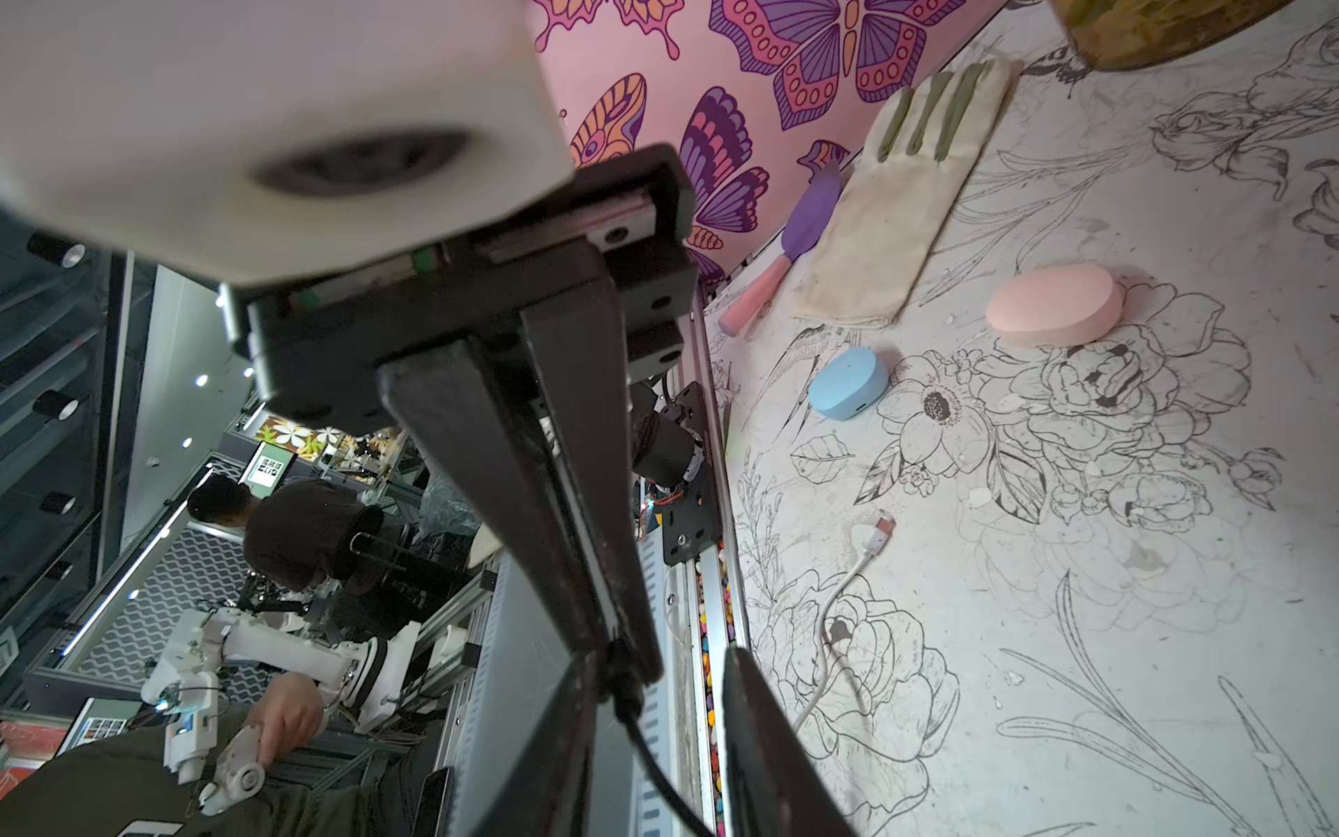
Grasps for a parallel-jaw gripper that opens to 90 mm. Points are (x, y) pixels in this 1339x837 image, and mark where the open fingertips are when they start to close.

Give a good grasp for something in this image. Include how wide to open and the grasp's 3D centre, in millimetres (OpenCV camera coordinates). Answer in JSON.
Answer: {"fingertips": [[1036, 383], [1072, 255]], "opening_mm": 82, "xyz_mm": [234, -51, 277]}

